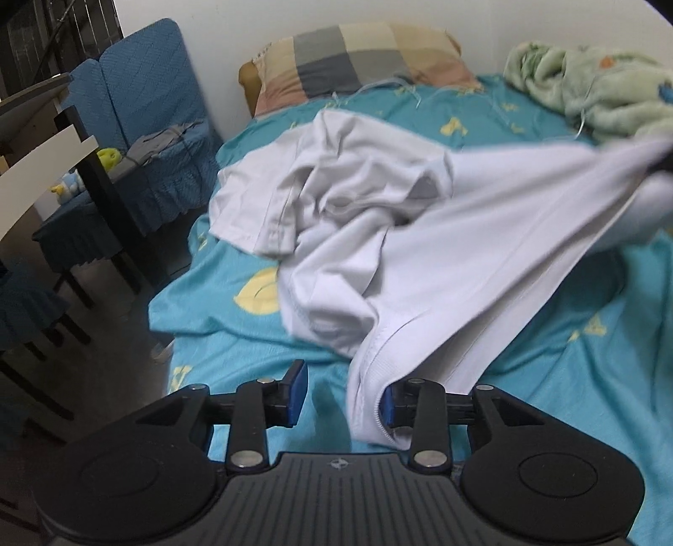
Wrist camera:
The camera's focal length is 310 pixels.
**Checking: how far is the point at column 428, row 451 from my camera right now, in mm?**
62 mm

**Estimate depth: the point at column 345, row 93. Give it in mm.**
788 mm

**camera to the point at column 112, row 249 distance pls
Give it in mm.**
863 mm

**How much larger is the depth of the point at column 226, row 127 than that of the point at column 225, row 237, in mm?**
807 mm

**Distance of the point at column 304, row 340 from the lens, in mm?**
212 mm

